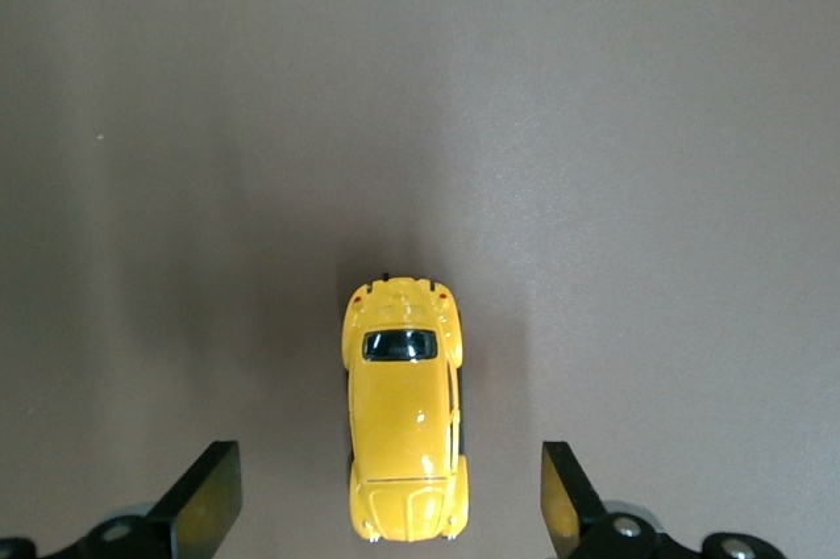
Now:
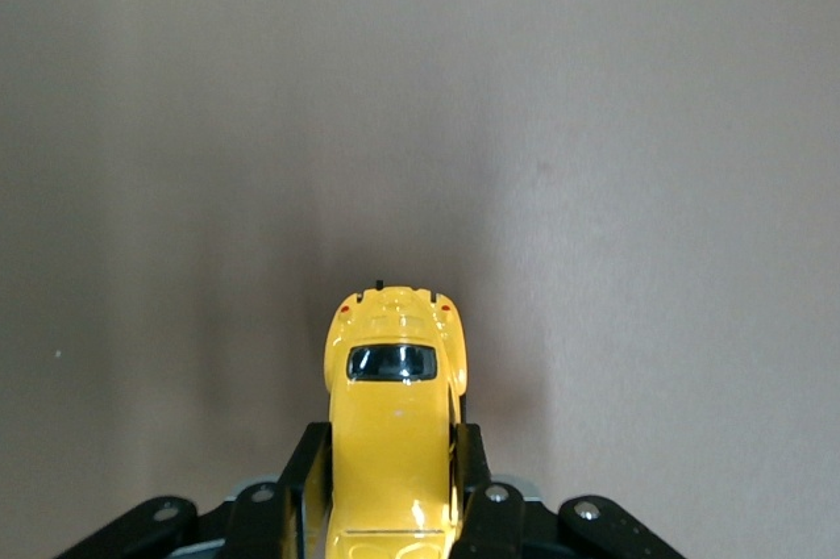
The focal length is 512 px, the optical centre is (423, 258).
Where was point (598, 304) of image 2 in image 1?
[585, 71]
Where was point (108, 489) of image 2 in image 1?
[153, 257]
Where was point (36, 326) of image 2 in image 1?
[74, 110]
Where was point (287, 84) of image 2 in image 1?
out of view
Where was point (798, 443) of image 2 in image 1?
[753, 188]
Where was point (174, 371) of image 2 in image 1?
[207, 146]
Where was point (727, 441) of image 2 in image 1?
[695, 188]
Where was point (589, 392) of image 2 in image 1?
[578, 150]
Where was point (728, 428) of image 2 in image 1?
[696, 177]
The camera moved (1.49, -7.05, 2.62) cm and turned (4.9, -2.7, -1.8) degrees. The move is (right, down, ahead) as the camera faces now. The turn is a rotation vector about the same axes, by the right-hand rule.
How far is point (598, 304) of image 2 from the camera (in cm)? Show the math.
Match in image 1: (585, 71)
Lens distortion: small
With the camera's turn undone = (585, 71) rotated by (-4.9, 2.7, 1.8) degrees = (612, 122)
Parallax in y = 122 - 304 = -182 px
Pixels from centre = 122 - 258 = -136 px
Depth = (focal length * move down - pixels from centre * move ahead) / parallax = (512 * (-7.05) - (-136) * 2.62) / (-182) = (-3609.6 - (-356.32)) / (-182) = -3253.28 / (-182) = 17.9 cm
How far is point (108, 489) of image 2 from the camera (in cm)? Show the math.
Match in image 1: (153, 257)
Lens distortion: small
With the camera's turn undone = (153, 257) rotated by (-4.9, 2.7, 1.8) degrees = (182, 292)
Parallax in y = 292 - 489 = -197 px
Pixels from centre = 292 - 258 = 34 px
Depth = (focal length * move down - pixels from centre * move ahead) / parallax = (512 * (-7.05) - 34 * 2.62) / (-197) = (-3609.6 - 89.08) / (-197) = -3698.68 / (-197) = 18.8 cm
